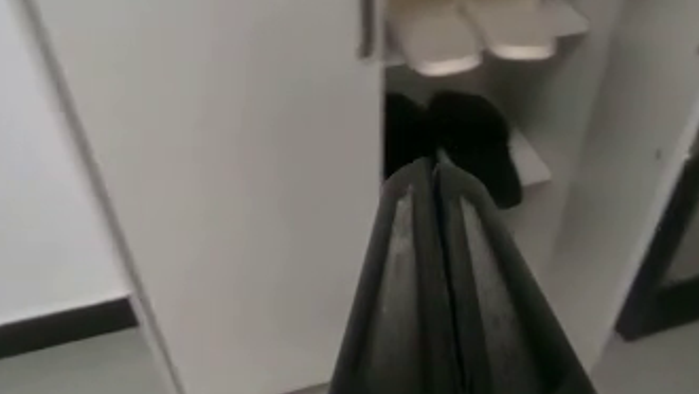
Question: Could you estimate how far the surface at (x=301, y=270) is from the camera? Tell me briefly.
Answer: The z-distance from the camera to the surface at (x=301, y=270) is 67.3 cm.

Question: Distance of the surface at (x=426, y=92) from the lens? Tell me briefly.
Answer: The depth of the surface at (x=426, y=92) is 88.0 cm.

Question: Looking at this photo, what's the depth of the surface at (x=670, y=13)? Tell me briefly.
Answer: From the lens, the surface at (x=670, y=13) is about 54.0 cm away.

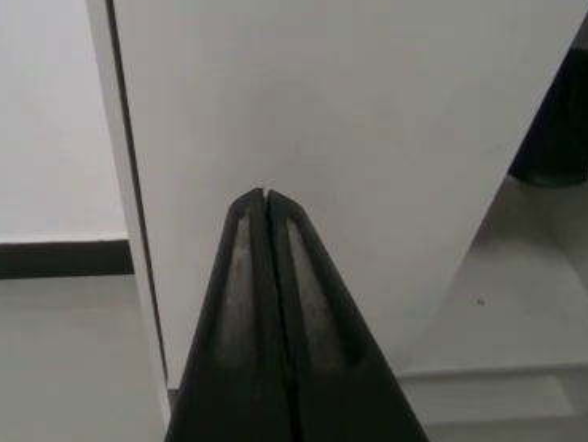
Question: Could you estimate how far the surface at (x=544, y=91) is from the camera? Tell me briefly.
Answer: The z-distance from the camera to the surface at (x=544, y=91) is 29.9 cm.

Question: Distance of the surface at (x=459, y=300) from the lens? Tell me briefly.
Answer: The depth of the surface at (x=459, y=300) is 58.5 cm.

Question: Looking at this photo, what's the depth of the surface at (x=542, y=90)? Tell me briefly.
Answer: From the lens, the surface at (x=542, y=90) is about 29.8 cm away.

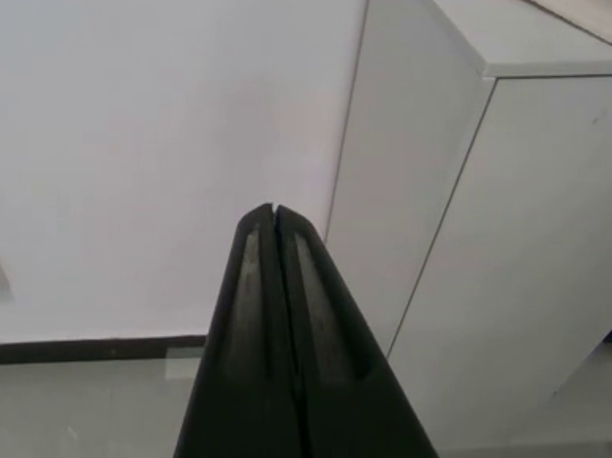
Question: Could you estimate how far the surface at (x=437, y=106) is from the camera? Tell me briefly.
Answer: The z-distance from the camera to the surface at (x=437, y=106) is 38.9 cm.

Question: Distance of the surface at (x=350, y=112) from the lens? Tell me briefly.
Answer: The depth of the surface at (x=350, y=112) is 62.2 cm.

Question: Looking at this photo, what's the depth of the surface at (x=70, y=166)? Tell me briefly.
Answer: From the lens, the surface at (x=70, y=166) is about 62.5 cm away.

